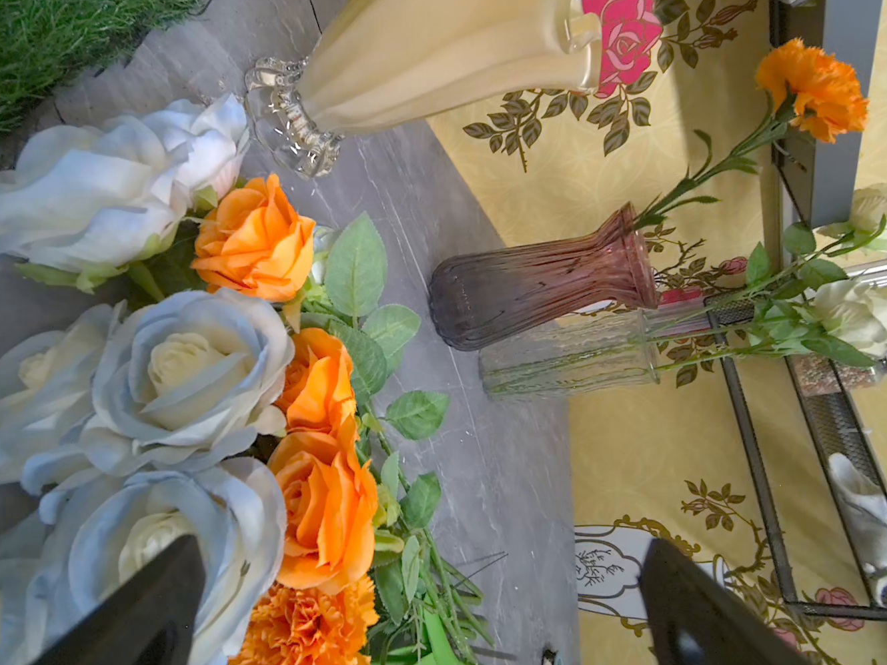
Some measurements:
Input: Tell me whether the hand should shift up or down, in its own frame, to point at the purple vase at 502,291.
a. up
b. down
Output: b
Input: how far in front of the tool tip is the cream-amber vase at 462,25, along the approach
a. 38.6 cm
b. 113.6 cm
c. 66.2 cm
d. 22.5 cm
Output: d
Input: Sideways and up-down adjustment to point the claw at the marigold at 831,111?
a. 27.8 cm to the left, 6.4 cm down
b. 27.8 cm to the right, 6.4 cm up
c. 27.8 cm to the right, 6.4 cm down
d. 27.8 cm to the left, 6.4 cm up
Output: b
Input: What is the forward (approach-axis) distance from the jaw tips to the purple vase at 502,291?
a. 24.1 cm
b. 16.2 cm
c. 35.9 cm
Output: c
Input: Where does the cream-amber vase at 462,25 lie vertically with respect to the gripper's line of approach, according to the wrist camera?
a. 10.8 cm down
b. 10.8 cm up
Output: b
